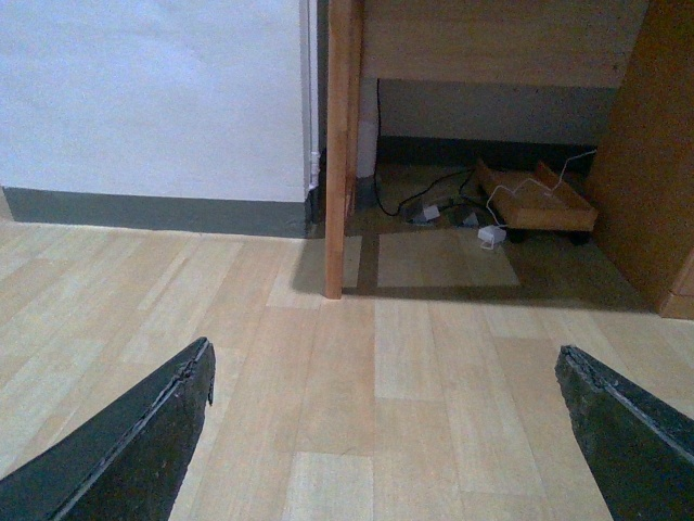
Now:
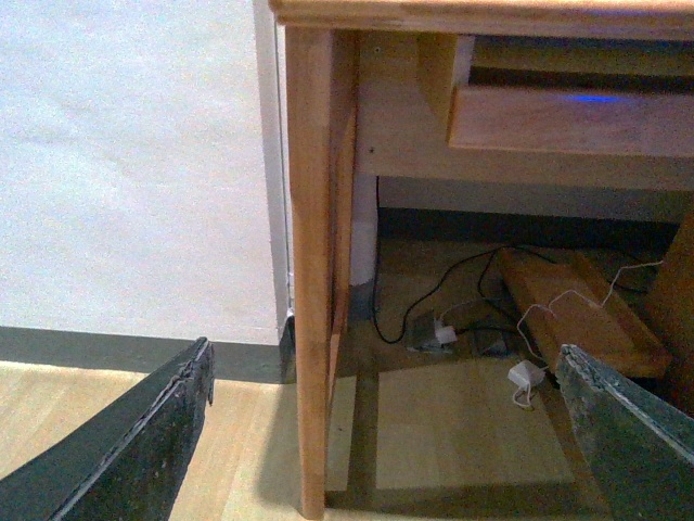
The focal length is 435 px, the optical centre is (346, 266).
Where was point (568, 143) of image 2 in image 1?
moved
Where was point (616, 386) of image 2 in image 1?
on the gripper
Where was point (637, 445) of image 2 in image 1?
on the gripper
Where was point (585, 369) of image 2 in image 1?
on the gripper
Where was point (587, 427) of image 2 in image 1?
on the gripper
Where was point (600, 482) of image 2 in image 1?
on the gripper
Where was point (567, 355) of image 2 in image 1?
on the gripper
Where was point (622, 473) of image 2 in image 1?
on the gripper
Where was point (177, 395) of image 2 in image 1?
on the gripper
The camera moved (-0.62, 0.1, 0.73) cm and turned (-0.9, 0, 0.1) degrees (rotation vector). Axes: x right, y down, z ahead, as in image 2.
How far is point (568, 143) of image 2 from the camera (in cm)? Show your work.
In image 1: it moved, so can't triangulate
Depth by eye: about 33.2 cm
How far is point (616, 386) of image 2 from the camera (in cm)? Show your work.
In image 1: it moves with the camera, so can't triangulate
Depth by eye: about 8.3 cm
